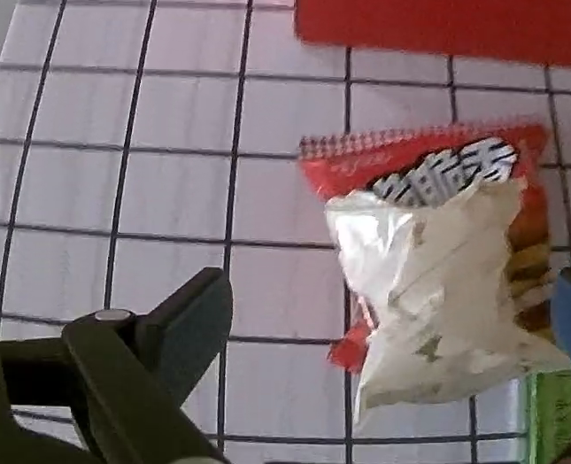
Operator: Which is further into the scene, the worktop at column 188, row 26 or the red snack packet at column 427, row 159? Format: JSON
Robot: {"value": "worktop"}
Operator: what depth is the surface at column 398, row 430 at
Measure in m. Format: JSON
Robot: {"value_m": 0.24}
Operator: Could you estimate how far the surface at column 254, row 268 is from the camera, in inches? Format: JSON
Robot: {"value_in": 10}
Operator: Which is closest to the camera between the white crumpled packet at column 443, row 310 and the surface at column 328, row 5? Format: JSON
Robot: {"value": "white crumpled packet at column 443, row 310"}
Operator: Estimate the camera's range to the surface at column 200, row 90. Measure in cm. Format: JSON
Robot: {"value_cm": 28}
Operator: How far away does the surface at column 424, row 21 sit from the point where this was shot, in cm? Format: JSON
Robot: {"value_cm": 26}
